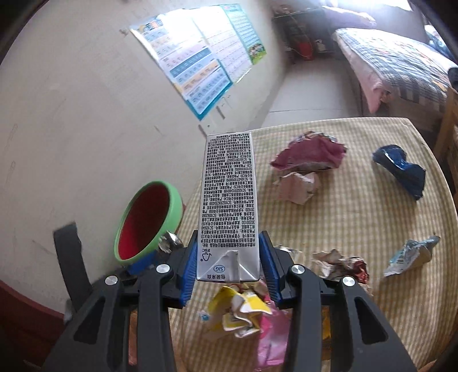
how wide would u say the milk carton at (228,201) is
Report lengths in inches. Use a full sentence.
A gripper closing on the milk carton at (228,201) needs an opening of about 1.5 in.
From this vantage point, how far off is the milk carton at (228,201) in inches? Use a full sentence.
The scene depth at the milk carton at (228,201) is 4.5 in.
